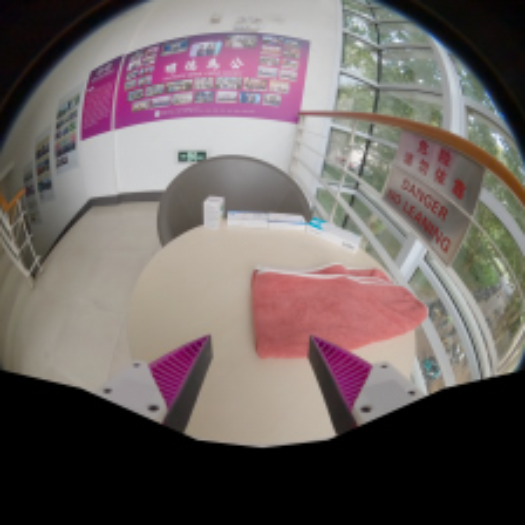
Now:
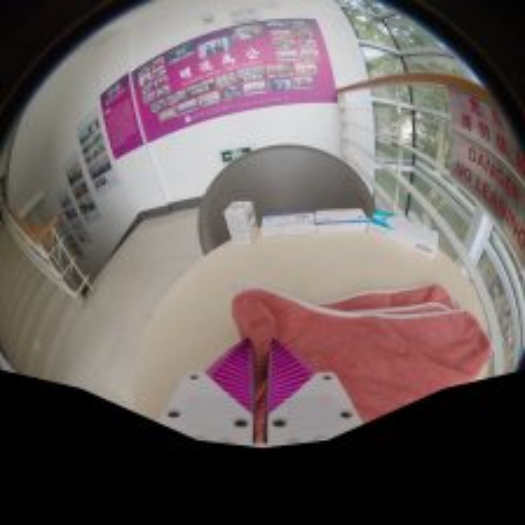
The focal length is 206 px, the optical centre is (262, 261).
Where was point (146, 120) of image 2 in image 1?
[120, 107]
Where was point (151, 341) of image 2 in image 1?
[141, 293]
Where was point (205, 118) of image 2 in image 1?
[173, 116]
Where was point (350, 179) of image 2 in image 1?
[294, 194]
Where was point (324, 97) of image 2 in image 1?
[287, 117]
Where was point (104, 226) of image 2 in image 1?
[55, 208]
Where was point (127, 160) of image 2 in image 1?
[91, 143]
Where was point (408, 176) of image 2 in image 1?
[349, 199]
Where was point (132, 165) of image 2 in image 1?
[95, 149]
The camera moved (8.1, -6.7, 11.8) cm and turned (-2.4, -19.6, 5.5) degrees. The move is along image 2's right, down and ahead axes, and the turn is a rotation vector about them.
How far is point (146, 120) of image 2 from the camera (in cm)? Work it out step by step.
Same point in image 1: (120, 107)
Lens distortion: too large to triangulate
Depth by eye ≈ 169.9 cm
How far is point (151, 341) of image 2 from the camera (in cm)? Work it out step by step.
Same point in image 1: (141, 293)
Lens distortion: too large to triangulate
Depth by eye ≈ 27.1 cm
